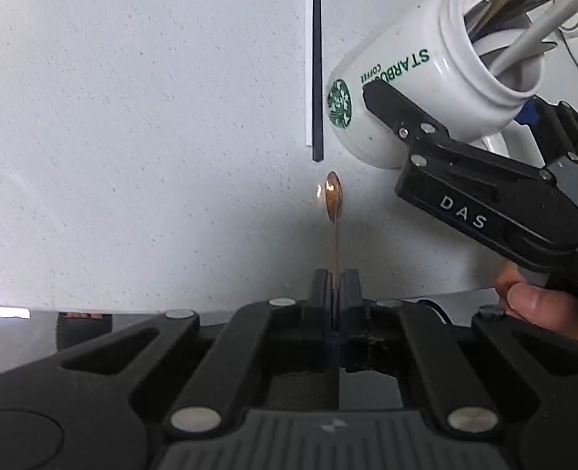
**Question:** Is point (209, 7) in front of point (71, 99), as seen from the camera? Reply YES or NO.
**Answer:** NO.

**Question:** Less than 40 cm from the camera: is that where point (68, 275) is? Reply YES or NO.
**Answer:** YES.

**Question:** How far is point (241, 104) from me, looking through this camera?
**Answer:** Looks like 28.5 cm.

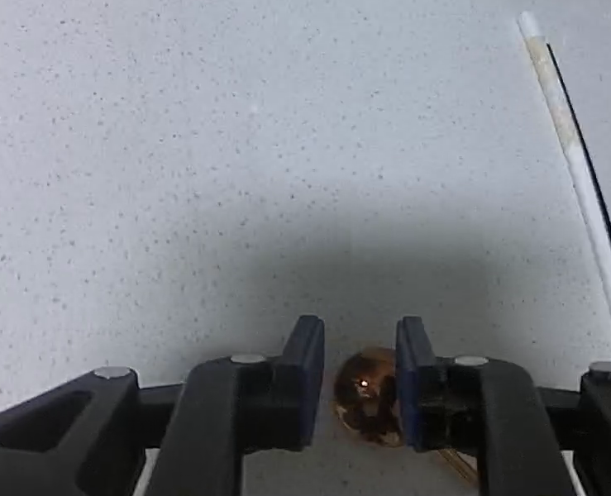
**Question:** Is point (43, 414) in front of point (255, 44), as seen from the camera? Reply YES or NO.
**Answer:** YES.

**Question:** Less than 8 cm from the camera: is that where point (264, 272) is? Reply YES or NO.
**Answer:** NO.

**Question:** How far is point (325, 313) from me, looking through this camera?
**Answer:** Looks like 19.2 cm.

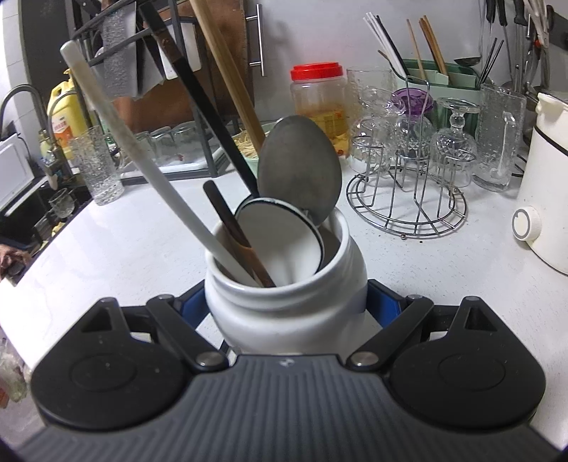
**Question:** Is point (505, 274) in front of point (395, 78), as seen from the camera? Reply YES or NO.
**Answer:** YES.

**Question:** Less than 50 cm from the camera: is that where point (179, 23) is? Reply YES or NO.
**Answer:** YES.

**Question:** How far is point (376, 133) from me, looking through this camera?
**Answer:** Looks like 31.2 cm.

